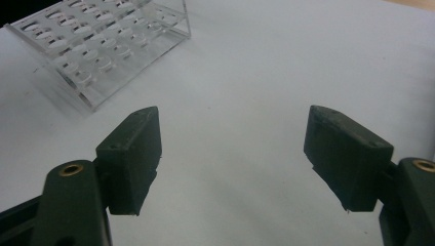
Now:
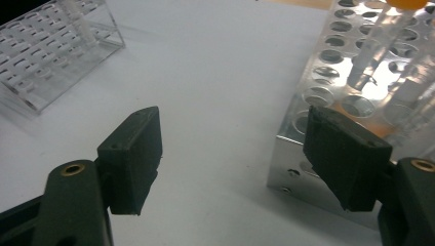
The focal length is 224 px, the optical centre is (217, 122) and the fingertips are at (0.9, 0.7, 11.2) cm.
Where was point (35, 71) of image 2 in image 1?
[93, 59]
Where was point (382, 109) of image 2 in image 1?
out of view
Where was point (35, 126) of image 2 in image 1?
[89, 124]
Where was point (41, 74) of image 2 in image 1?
[100, 65]
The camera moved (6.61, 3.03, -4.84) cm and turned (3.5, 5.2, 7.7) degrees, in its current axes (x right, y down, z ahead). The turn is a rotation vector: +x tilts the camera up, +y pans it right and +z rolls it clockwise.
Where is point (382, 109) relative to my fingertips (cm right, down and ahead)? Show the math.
Same point in image 1: out of view, so can't triangulate
Depth by eye: about 13.4 cm
Right of the camera = (x - centre x) * depth / focal length = (382 - 217) * 13.4 / 224 = 9.9 cm
Down from the camera = (y - centre y) * depth / focal length = (109 - 122) * 13.4 / 224 = -0.8 cm
Offset = (right, down, depth) - fingertips = (9.9, -0.8, 13.4) - (0.9, 0.7, 11.2) = (9.0, -1.5, 2.2) cm
If I closed now, would that point be between the fingertips? no
